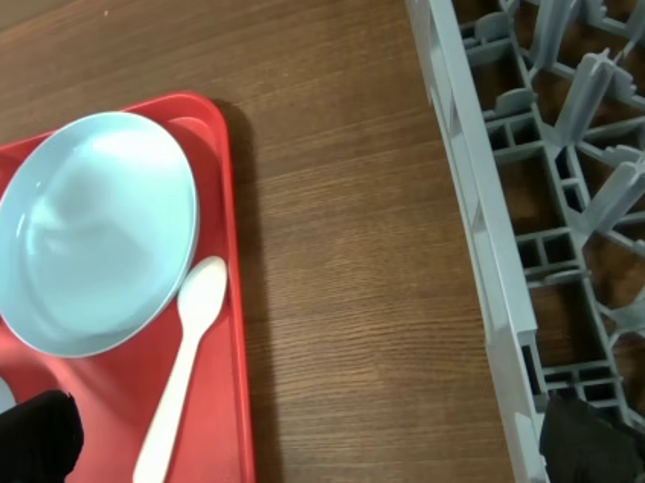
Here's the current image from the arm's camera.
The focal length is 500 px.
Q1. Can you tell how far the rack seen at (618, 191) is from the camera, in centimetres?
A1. 21.1 centimetres

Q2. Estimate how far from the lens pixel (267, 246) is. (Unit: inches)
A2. 13.1 inches

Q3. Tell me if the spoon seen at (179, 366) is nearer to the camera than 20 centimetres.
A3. No

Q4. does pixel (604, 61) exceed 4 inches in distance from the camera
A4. Yes

